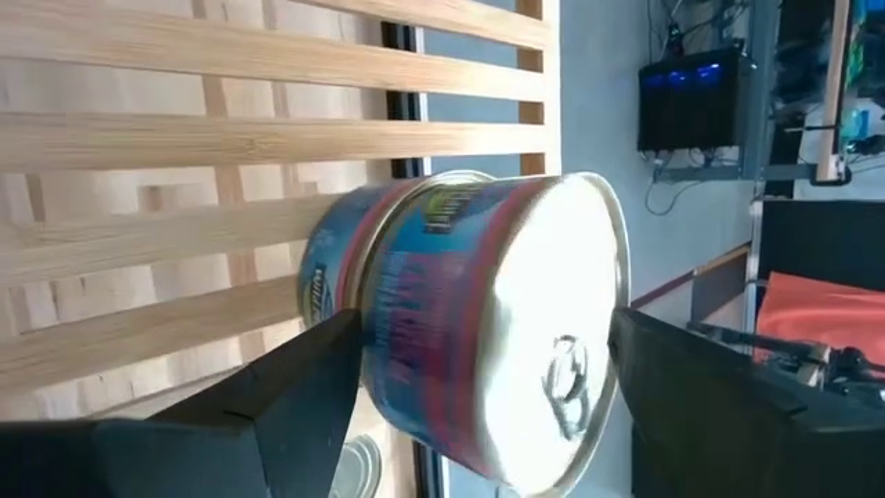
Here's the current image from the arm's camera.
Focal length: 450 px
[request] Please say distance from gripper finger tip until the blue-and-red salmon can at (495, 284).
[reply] 1.6 cm
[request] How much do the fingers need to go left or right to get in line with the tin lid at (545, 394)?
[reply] right 1.3 cm
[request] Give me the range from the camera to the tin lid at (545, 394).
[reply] 11.3 cm
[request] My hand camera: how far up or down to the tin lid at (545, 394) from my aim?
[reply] down 1.8 cm
